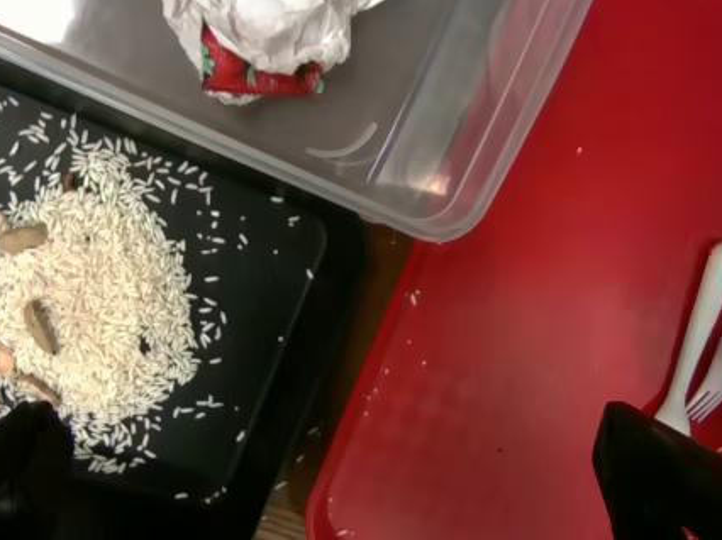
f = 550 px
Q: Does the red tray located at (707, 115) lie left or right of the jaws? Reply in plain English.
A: The red tray located at (707, 115) is positioned to the gripper's right.
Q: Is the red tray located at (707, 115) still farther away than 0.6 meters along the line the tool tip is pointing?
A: nope
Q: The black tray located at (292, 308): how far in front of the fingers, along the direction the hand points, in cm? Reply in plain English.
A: Ignoring sideways offset, the black tray located at (292, 308) is ahead of the fingertips along the approach axis by 17.1 centimeters.
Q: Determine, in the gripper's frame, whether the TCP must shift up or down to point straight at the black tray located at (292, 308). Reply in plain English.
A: In gripper coordinates, pointing straight at the black tray located at (292, 308) requires the gripper to move down.
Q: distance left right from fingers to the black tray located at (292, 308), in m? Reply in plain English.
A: The horizontal offset in the image from the tool tip to the black tray located at (292, 308) is 0.021 meters to the left.
